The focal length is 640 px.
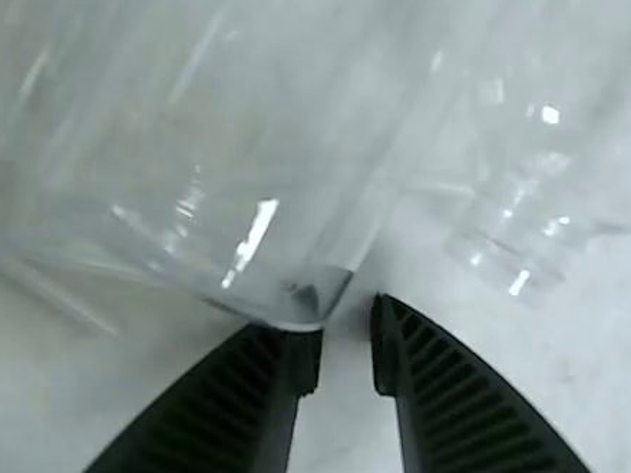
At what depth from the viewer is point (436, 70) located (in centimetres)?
14.6

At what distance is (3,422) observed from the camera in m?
0.155

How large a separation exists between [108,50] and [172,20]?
0.015m

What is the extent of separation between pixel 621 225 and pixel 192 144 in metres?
0.106

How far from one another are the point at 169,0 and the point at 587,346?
0.129 metres

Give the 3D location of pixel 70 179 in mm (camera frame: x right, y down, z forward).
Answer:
(-51, -12, 144)

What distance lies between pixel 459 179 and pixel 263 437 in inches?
3.24

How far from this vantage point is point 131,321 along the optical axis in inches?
5.97

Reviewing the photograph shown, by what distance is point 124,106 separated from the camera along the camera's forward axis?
14.3 centimetres

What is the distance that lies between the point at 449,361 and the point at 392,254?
0.047 m

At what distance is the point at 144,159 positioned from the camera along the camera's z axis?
14.4 centimetres

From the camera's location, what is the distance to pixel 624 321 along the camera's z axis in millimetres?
162

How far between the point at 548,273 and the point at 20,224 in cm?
12.2

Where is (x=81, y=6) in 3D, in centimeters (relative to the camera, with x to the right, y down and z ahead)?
(-4.6, -4.6, 13.6)

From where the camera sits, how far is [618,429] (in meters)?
0.166

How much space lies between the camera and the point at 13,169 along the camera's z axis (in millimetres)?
142

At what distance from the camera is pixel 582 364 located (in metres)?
0.164

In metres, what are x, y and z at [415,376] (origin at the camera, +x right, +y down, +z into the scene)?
(0.017, 0.024, 0.111)
